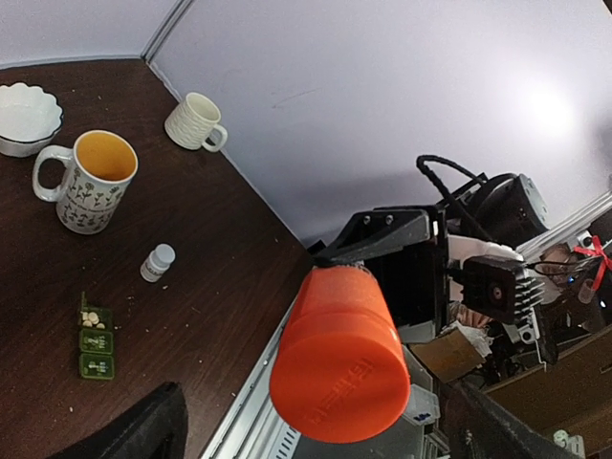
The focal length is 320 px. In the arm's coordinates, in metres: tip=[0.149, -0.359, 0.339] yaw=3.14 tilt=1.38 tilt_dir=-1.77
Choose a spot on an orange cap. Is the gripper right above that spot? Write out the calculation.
Orange cap: pixel (340, 380)
Where the gripper would land: (273, 420)
Offset right in the picture ≈ 0.007 m
Offset up in the picture ≈ 0.011 m
Picture right, in the arm's axes = (cos(yaw), sin(yaw)) = (cos(3.14), sin(3.14)) = (-1.000, 0.002)
Picture up, in the arm's axes = (-sin(yaw), cos(yaw)) = (-0.002, -1.000)
Move = offset right · picture right + offset up · picture up = 0.007 · (-1.000, 0.002) + 0.011 · (-0.002, -1.000) = (-0.007, -0.011) m
New position = tip + move = (0.149, -0.359) + (-0.007, -0.011) = (0.142, -0.370) m
Distance to move = √((-0.007)² + (-0.011)²) = 0.013 m
Lined up (within 0.02 m)? 0.013 < 0.02, so yes
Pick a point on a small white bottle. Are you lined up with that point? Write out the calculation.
Small white bottle: pixel (160, 258)
Where the gripper would land: (273, 420)
Offset right in the picture ≈ -0.031 m
Offset up in the picture ≈ 0.242 m
Picture right, in the arm's axes = (cos(yaw), sin(yaw)) = (cos(3.14), sin(3.14)) = (-1.000, 0.002)
Picture up, in the arm's axes = (-sin(yaw), cos(yaw)) = (-0.002, -1.000)
Move = offset right · picture right + offset up · picture up = -0.031 · (-1.000, 0.002) + 0.242 · (-0.002, -1.000) = (0.031, -0.242) m
New position = tip + move = (0.149, -0.359) + (0.031, -0.242) = (0.180, -0.601) m
Distance to move = √(0.031² + (-0.242)²) = 0.244 m
Lined up (within 0.02 m)? 0.244 ≥ 0.02, so no
